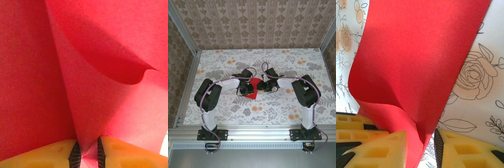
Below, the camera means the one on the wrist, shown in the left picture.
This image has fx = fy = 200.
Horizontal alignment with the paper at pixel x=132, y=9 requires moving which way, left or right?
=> right
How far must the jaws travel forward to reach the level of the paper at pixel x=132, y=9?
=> 0.006 m
